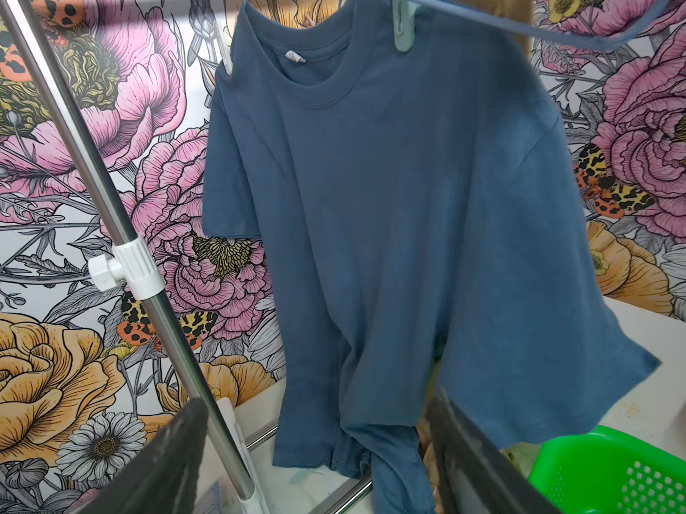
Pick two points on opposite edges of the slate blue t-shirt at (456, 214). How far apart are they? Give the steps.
Actual size: about 35.9 cm
Edge pixels: (273, 288), (571, 169)
Apparent size = sqrt((571 - 273)^2 + (288 - 169)^2) = 321 px
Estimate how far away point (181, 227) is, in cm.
48.8
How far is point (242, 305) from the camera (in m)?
0.57
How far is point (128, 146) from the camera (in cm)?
42.9
